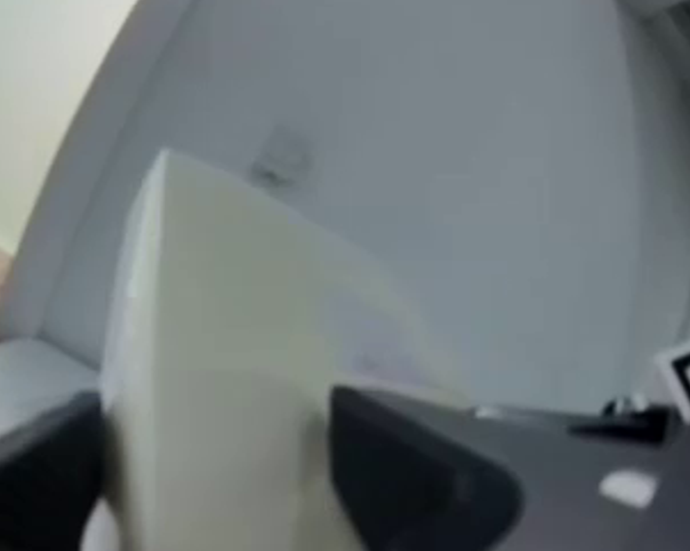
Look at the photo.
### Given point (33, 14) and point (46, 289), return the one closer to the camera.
point (46, 289)

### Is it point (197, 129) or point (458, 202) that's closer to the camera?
point (197, 129)

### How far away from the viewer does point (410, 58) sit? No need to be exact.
65 cm

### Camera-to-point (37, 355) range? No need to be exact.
42 cm

